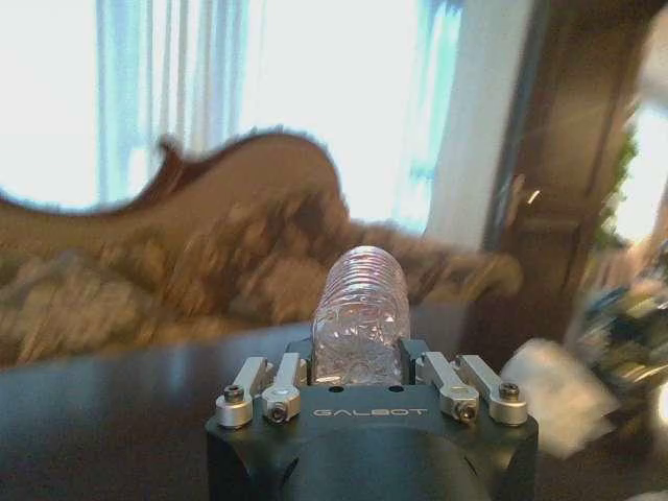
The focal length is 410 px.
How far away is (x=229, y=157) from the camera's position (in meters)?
1.600

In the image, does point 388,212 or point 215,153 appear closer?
point 215,153

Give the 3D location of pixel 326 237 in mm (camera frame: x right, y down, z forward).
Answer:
(-30, -63, 1587)

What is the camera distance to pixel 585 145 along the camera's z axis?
7.265ft

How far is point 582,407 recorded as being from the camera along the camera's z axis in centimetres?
33.2

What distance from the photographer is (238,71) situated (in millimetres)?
2166

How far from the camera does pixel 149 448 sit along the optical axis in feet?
0.911

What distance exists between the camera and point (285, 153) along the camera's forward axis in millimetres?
1690

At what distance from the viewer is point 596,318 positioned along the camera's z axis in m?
0.419

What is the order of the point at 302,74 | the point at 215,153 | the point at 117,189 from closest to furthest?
1. the point at 215,153
2. the point at 117,189
3. the point at 302,74

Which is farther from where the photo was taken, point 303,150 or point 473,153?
point 473,153

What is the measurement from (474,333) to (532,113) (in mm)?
1885

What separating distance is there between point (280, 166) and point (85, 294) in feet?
2.888

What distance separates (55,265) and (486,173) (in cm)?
197.9

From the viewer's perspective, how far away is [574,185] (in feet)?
7.403

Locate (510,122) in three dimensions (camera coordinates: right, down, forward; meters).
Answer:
(0.902, -0.669, 2.080)

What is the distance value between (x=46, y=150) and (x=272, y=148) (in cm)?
98.4

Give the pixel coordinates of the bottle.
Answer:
(361, 319)
